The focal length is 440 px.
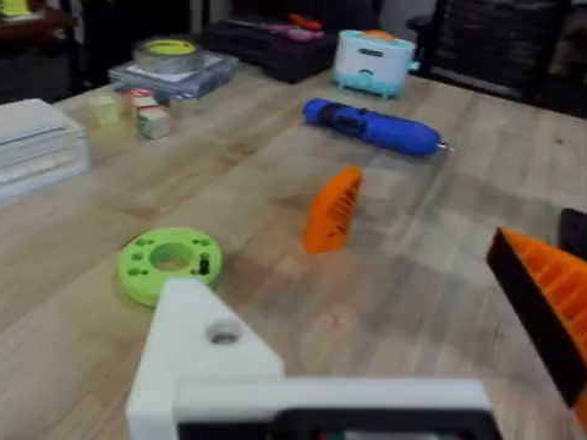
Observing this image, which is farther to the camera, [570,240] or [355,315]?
[570,240]

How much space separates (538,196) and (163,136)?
0.503 meters

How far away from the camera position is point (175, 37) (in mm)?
773

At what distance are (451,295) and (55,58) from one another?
370.3 centimetres

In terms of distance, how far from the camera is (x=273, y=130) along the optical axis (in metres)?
0.659

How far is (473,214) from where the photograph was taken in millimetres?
532

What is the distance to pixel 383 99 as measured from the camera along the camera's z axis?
0.814 meters

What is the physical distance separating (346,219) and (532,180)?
1.111ft

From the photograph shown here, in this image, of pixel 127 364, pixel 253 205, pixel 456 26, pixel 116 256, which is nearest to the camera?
pixel 127 364

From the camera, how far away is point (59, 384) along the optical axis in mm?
300

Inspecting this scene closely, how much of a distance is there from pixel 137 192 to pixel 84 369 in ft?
0.753

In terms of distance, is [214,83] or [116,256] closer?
[116,256]

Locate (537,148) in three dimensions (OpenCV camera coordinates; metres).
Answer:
(0.384, -0.112, 0.710)

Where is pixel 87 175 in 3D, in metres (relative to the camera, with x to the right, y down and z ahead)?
(-0.238, -0.052, 0.510)

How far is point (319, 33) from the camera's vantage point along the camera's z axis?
0.867 metres

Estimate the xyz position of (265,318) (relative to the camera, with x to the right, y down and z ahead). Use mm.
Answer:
(-23, 82, 368)

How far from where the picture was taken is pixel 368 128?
2.085 ft

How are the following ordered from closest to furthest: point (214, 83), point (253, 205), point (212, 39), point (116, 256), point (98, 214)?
point (116, 256), point (98, 214), point (253, 205), point (214, 83), point (212, 39)

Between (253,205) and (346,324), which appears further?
(253,205)

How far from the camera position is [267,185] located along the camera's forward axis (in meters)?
0.535

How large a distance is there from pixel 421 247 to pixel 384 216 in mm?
59

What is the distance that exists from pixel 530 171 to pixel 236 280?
1.554 feet

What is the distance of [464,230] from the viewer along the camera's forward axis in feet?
1.653
